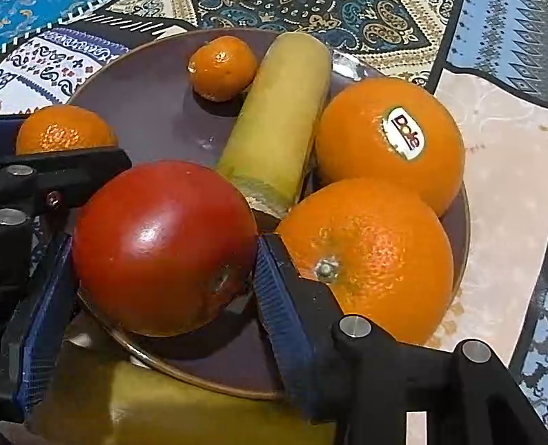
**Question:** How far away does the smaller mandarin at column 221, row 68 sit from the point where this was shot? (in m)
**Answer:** 0.190 m

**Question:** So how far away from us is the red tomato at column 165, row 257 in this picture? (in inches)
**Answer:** 3.7 in

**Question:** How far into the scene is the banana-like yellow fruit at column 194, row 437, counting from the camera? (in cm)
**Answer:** 11.4 cm

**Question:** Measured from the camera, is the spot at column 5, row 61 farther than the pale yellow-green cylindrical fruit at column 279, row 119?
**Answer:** yes

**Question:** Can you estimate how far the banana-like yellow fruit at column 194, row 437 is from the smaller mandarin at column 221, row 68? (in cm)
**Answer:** 15.6 cm

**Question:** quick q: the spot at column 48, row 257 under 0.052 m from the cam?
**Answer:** no

